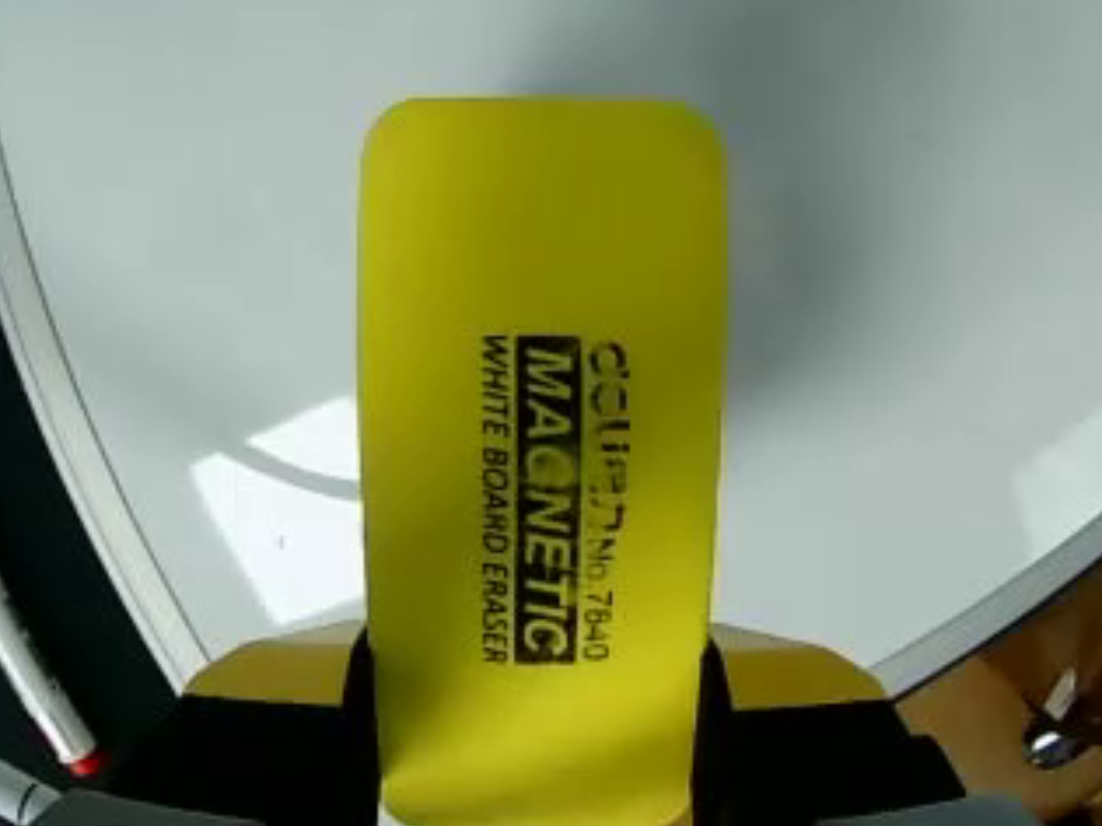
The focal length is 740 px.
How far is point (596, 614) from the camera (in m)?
0.09
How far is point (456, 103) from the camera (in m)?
0.09
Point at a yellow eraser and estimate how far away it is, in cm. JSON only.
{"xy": [544, 236], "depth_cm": 8.7}
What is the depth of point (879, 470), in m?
0.19
